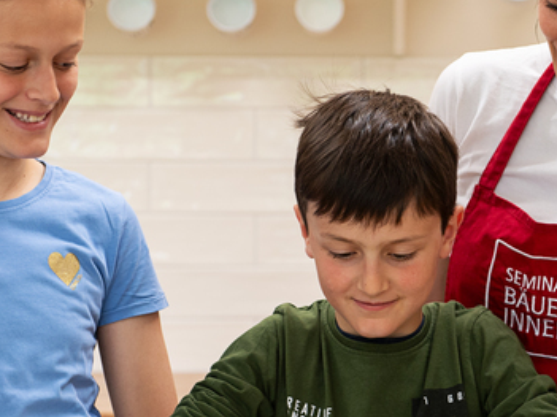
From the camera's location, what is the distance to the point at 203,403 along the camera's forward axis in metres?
1.17

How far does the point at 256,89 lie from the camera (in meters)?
2.73

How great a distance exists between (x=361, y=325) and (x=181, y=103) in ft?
5.44

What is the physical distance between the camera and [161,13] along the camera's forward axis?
2728 mm

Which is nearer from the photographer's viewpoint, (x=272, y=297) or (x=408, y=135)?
(x=408, y=135)

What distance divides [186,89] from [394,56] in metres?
0.50

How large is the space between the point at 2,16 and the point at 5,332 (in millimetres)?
330

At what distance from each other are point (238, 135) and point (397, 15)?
1.57ft

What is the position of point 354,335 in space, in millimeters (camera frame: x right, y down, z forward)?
(82, 137, 1219)

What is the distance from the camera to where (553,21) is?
1224mm

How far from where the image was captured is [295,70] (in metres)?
2.70

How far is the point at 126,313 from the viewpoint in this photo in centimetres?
135

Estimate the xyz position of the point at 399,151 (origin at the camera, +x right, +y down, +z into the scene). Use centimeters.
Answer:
(12, -6, 115)

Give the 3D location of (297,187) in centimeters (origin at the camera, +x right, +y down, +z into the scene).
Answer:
(2, -2, 121)

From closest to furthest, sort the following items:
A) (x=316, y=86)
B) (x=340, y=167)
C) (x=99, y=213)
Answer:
(x=340, y=167) → (x=99, y=213) → (x=316, y=86)

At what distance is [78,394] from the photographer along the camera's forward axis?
132 centimetres

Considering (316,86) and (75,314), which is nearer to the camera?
(75,314)

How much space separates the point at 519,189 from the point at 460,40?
1.36m

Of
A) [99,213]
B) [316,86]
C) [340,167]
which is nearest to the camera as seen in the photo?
[340,167]

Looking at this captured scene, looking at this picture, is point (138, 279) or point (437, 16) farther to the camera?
point (437, 16)

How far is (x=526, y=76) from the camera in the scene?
4.57 feet

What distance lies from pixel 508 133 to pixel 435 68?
133 cm

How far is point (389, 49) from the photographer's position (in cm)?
267
